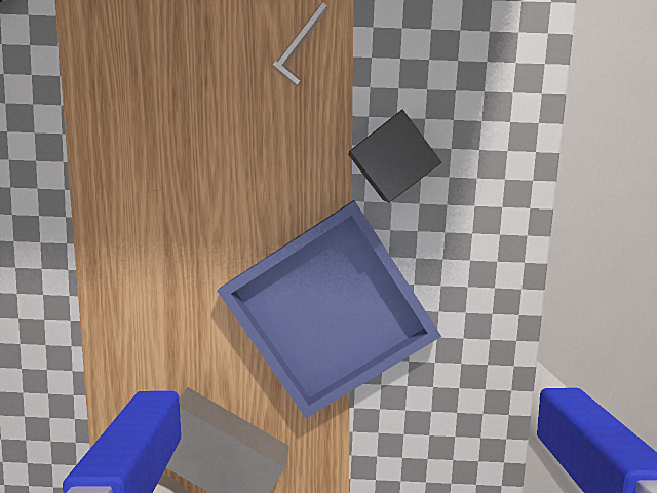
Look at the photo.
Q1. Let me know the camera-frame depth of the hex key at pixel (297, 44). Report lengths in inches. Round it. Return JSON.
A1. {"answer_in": 13}

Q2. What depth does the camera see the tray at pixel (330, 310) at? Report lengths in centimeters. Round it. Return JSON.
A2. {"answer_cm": 36}

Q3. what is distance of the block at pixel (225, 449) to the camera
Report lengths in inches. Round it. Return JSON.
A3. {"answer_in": 14}

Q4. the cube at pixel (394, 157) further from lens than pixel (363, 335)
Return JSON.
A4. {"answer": false}

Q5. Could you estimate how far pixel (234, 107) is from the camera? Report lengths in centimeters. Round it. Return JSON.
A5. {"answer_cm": 34}

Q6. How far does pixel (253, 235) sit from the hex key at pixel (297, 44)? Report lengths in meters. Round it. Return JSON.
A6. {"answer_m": 0.14}

